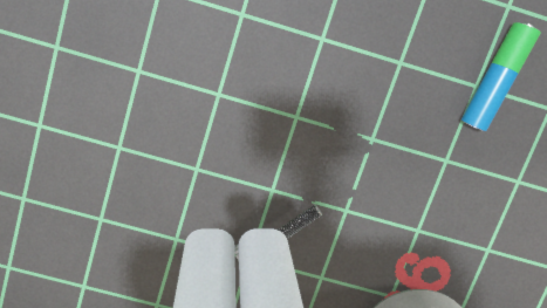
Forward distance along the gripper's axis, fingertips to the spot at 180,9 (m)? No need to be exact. 0.08m
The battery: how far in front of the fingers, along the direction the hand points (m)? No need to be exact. 0.06m
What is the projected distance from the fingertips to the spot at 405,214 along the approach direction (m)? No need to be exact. 0.07m
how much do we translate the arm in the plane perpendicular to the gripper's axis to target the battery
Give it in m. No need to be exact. Right by 0.11m, then up by 0.04m
